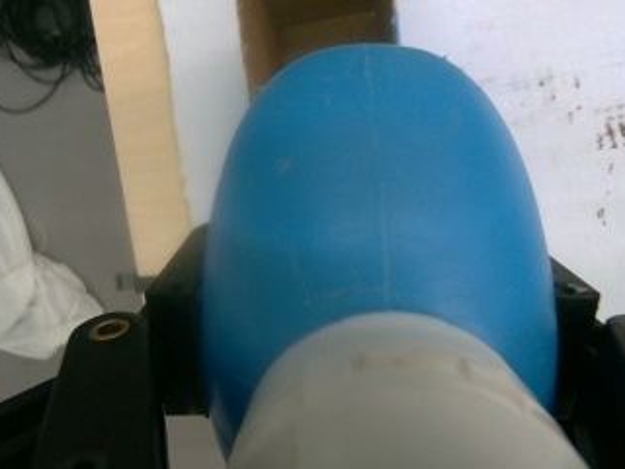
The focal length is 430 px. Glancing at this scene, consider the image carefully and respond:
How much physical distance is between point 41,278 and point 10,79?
22.31 inches

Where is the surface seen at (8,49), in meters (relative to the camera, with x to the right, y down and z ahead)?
(-0.843, -0.513, 1.165)

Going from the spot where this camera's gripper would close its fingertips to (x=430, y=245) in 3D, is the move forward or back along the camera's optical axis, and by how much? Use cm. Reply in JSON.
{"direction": "back", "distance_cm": 4.7}

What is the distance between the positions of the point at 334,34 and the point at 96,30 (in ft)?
0.900

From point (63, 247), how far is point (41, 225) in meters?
0.089

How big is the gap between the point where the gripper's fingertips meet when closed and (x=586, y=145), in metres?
0.394

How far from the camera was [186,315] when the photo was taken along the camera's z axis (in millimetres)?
76

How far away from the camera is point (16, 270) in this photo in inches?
46.56

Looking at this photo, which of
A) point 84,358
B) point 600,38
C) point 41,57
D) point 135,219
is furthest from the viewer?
point 41,57

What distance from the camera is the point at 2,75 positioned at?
1.181 metres

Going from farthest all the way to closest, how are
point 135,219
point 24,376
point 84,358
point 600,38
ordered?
point 24,376, point 135,219, point 600,38, point 84,358

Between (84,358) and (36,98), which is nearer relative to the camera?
(84,358)

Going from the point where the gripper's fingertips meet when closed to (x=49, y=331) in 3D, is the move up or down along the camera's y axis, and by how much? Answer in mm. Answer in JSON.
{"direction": "down", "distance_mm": 270}

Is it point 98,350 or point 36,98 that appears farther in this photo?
point 36,98

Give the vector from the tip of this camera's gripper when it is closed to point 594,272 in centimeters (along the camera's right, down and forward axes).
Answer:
(26.7, 3.0, 30.0)

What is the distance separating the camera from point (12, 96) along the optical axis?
1.185 metres

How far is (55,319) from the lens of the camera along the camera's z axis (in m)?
1.200

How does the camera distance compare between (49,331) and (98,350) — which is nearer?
(98,350)

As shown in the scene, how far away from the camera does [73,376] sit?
6.0 cm

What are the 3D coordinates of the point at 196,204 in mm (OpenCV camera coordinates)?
(-129, -34, 472)

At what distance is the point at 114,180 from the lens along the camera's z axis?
1169 millimetres

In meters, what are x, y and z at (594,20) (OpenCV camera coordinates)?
(0.261, -0.198, 0.390)

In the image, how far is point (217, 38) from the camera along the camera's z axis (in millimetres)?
448

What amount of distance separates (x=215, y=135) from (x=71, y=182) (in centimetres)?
92.9

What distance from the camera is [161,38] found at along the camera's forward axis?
46.1 cm

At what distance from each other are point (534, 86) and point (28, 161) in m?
1.298

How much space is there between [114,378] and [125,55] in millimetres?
500
